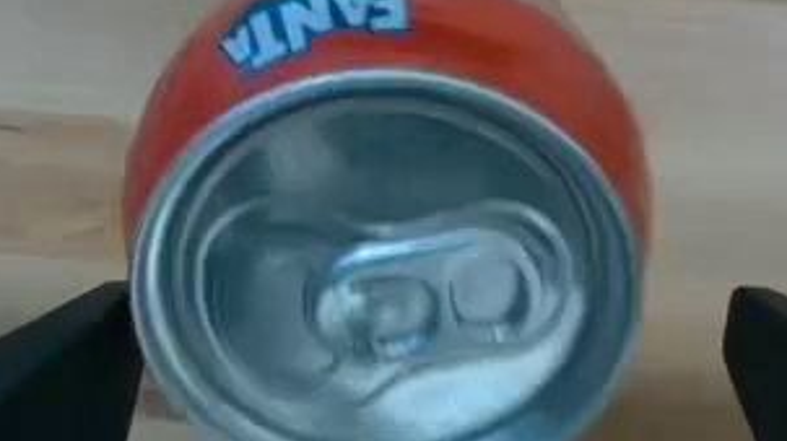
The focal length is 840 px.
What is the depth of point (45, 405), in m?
0.078
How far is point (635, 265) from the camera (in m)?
0.088
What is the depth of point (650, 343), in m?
0.243
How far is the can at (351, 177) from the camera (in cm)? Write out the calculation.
Actual size: about 6.2 cm
Edges: (187, 42), (609, 391)
Size in the image = sqrt((609 - 187)^2 + (391 - 42)^2) = 548 px
Depth = focal length * actual size / size in the image = 840 * 6.2 / 548 = 9.5 cm
